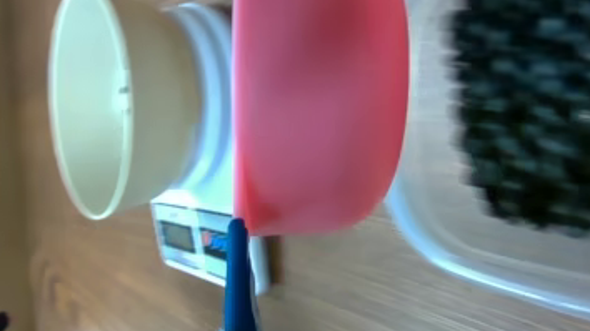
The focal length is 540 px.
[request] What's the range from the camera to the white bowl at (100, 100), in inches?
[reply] 17.9 inches
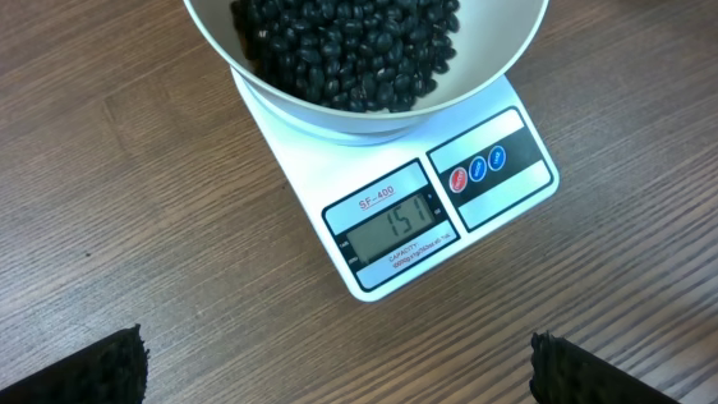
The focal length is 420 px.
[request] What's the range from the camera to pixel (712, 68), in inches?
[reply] 12.3 inches
